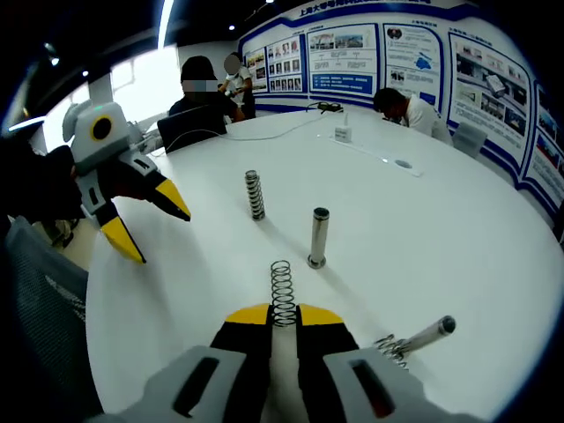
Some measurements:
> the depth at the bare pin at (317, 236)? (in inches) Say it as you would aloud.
Five inches.
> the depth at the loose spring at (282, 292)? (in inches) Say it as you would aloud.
Six inches.
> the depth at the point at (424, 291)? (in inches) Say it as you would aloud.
Five inches.
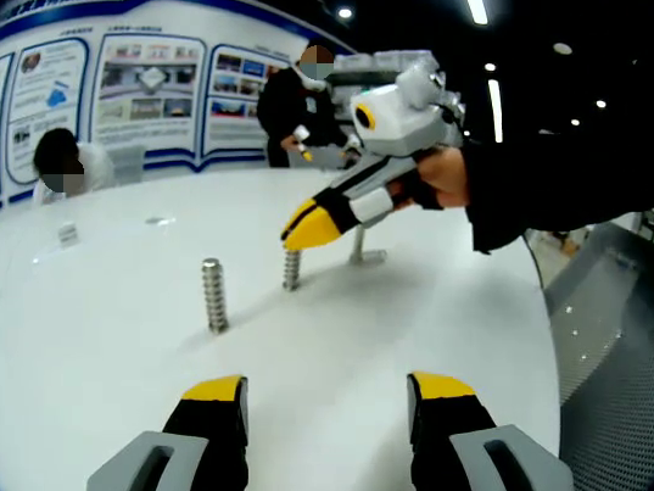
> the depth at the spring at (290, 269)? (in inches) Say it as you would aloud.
Ten inches.
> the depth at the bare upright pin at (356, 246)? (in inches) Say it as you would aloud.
Thirteen inches.
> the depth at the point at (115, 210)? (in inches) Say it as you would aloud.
Eighteen inches.
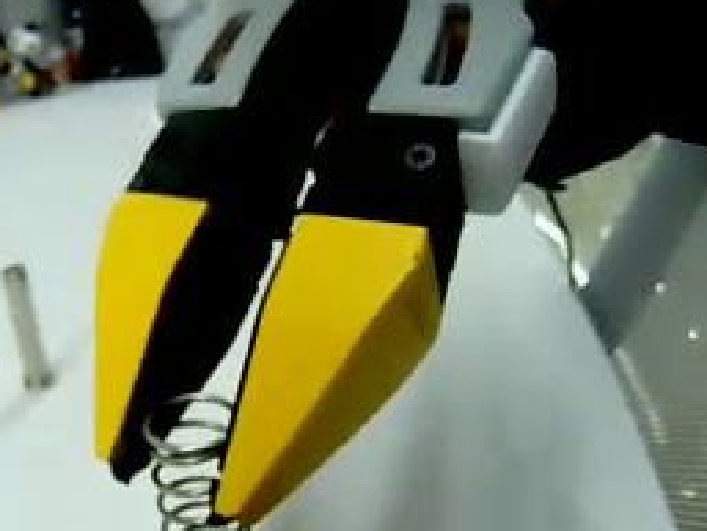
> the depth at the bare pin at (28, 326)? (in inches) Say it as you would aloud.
Nine inches.
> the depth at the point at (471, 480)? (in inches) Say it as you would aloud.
Eight inches.
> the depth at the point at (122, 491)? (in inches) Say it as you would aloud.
Seven inches.
